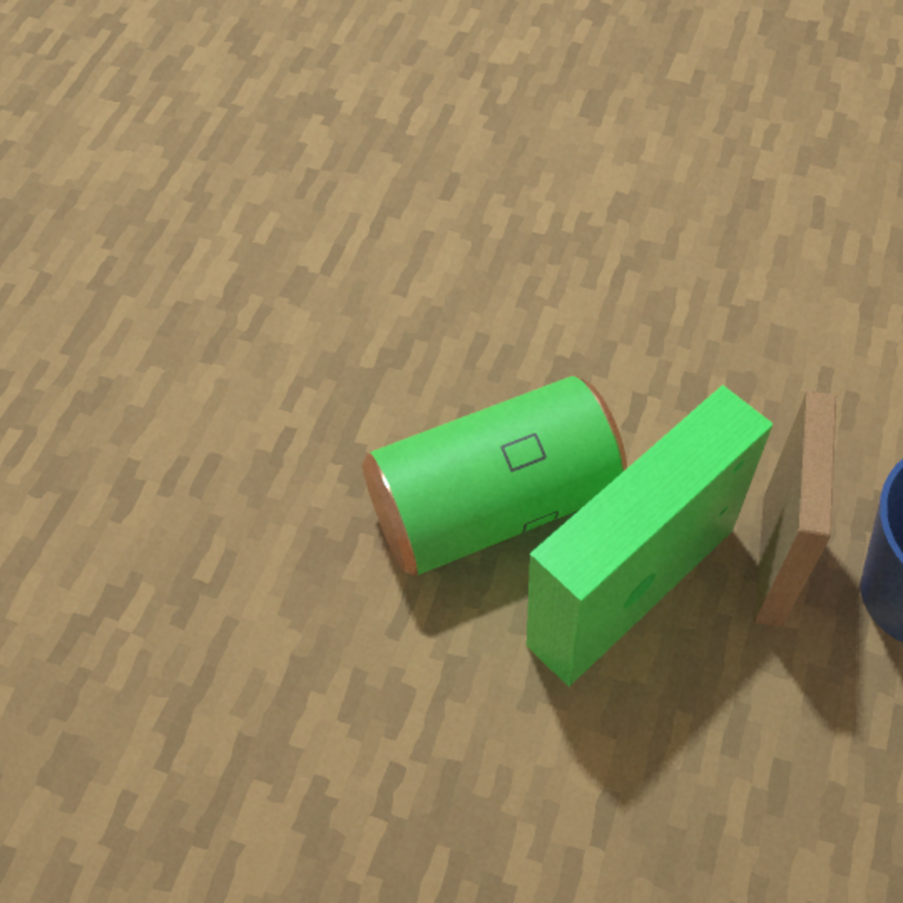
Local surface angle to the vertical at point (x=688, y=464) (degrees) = 90
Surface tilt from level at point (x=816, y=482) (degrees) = 0
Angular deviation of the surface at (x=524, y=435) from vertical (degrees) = 84
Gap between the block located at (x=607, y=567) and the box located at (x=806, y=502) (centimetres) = 1.4
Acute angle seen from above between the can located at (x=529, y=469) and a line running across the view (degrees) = 23
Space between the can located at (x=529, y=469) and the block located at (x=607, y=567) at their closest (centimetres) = 1.8
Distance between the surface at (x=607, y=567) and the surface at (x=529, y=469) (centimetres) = 9.1
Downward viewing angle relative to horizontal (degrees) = 58
